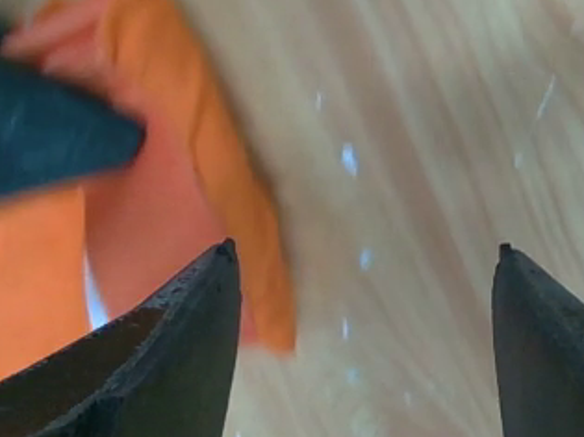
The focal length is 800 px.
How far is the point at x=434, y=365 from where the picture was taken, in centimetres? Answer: About 20 centimetres
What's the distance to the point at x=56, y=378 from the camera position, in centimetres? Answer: About 9 centimetres
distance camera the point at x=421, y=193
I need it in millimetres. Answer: About 188 millimetres
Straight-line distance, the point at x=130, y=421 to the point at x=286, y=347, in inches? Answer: About 5 inches
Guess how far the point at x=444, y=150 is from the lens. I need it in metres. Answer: About 0.18 metres
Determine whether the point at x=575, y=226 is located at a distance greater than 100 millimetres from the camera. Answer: Yes
